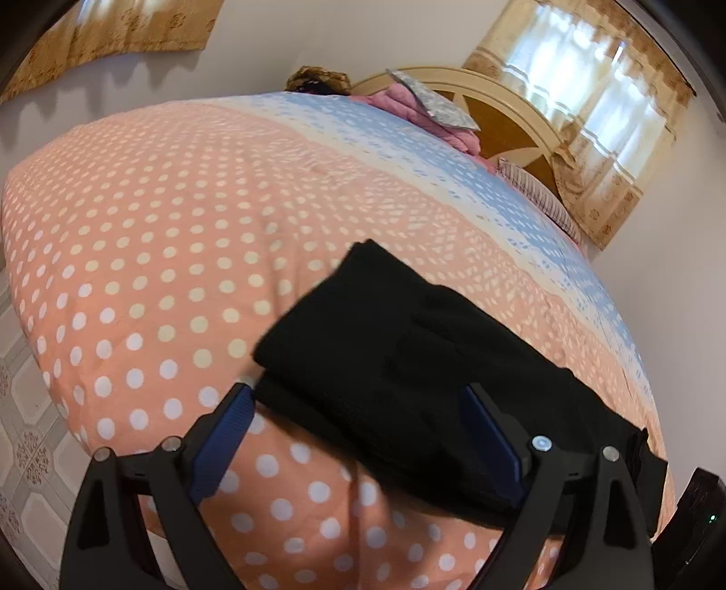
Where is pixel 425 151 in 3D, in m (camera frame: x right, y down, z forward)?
(0.215, -0.482, 0.731)

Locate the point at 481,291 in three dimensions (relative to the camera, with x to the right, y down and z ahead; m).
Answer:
(0.137, -0.022, 0.281)

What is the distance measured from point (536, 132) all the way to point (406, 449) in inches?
78.83

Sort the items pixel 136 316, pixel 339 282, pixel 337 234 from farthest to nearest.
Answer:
pixel 337 234, pixel 339 282, pixel 136 316

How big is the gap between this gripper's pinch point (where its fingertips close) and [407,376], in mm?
32

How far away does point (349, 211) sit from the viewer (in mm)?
266

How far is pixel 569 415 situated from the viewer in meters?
0.180

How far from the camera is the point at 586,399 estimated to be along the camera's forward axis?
19.8cm

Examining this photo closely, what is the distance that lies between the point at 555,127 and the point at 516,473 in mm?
2109

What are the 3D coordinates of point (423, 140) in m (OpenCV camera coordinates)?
(0.251, -0.618, 0.859)

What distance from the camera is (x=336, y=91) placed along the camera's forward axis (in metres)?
1.293

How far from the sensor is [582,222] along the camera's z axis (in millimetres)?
1395

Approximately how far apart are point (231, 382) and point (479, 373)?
0.477ft

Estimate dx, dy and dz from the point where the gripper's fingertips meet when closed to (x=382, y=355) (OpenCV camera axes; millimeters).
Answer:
(15, -11, 16)

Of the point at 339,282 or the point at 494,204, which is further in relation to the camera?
the point at 494,204

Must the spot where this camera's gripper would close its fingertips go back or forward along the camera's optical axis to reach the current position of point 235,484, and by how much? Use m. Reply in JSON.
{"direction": "back", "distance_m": 0.036}

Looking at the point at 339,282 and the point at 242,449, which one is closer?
the point at 242,449

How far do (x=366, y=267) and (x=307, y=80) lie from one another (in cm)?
175.9

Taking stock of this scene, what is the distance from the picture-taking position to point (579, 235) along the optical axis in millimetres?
1463

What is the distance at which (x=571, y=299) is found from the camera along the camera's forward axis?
44.3 centimetres

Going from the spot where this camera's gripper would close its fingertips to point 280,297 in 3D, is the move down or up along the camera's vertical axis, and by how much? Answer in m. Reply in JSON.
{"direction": "up", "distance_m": 0.043}

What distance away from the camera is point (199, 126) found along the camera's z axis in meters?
0.283

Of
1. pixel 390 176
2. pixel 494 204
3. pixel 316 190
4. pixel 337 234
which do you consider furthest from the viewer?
pixel 494 204

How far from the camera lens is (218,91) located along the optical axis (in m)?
1.103

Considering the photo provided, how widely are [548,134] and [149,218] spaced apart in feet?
6.718

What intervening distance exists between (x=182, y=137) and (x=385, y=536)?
41.5 centimetres
